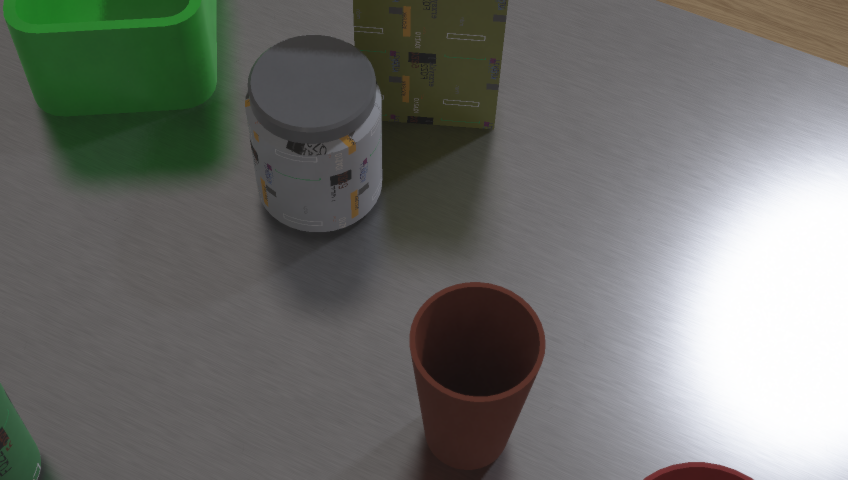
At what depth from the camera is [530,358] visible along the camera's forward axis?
67.1 cm

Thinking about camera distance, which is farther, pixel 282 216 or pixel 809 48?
pixel 809 48

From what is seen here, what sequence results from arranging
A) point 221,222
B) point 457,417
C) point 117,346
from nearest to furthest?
point 457,417 < point 117,346 < point 221,222

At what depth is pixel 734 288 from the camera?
80.3cm

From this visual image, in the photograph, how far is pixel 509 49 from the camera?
91.3 centimetres

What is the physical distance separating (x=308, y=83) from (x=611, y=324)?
24.3cm

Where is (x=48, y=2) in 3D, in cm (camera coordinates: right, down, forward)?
(-27.7, -17.5, 91.2)

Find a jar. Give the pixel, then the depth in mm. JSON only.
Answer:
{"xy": [315, 132], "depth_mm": 731}

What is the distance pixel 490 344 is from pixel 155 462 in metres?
0.210

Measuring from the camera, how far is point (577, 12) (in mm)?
935

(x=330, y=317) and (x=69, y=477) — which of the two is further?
(x=330, y=317)

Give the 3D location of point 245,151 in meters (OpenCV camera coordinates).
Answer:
(-0.123, -0.061, 0.856)

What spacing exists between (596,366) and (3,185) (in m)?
0.413

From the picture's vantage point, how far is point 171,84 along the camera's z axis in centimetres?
85.2

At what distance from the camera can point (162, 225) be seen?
820 millimetres

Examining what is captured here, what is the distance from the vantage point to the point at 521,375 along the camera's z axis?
69.3 centimetres

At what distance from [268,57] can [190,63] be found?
103 millimetres

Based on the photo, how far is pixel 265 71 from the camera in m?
0.753
